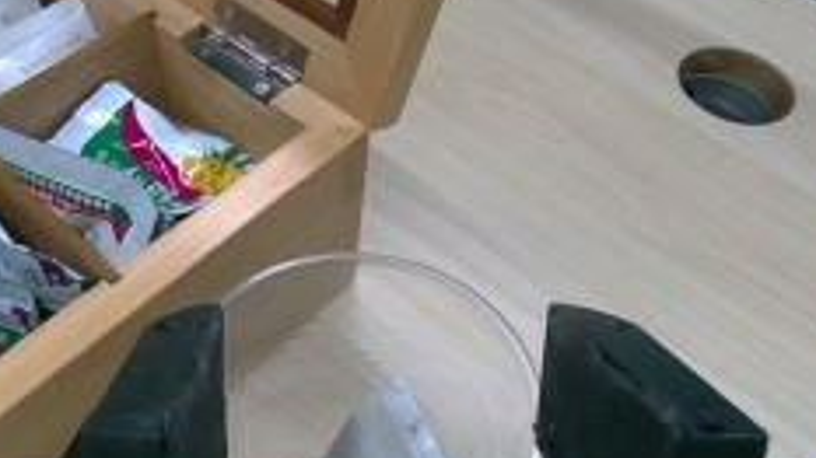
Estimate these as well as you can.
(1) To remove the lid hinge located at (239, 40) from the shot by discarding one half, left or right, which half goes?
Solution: Left
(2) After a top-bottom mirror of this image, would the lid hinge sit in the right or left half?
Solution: Left
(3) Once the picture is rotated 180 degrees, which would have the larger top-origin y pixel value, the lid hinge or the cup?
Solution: The lid hinge
